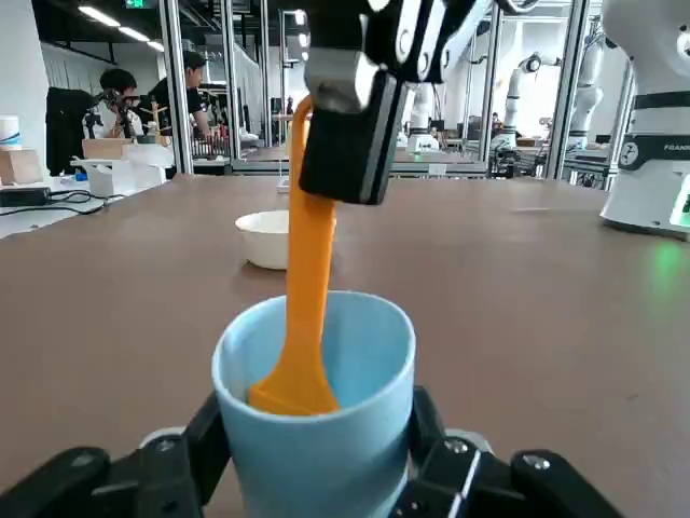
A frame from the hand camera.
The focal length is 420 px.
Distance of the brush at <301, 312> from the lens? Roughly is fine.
13cm

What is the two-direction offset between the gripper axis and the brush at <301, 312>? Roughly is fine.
left 1cm and up 4cm

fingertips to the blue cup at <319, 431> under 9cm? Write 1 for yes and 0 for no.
1

